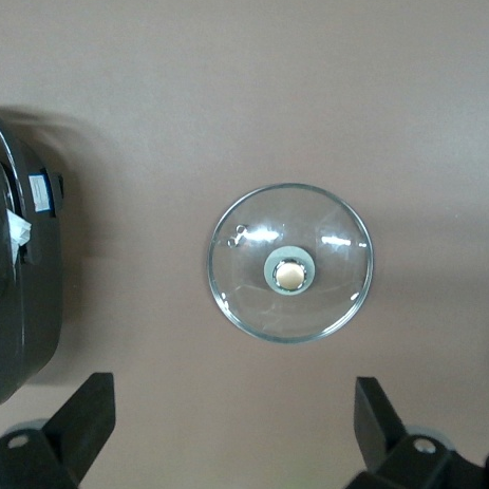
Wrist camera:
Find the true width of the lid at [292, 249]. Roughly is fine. ~24 centimetres
